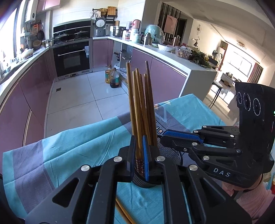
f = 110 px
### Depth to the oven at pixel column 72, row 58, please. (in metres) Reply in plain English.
Roughly 1.60m from the viewpoint.

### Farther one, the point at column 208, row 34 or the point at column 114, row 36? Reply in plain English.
The point at column 208, row 34, it's more distant.

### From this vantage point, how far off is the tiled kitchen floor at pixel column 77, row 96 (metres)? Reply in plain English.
It's roughly 1.44m from the lens.

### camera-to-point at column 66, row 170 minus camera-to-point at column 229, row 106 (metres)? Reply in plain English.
Roughly -2.37m.

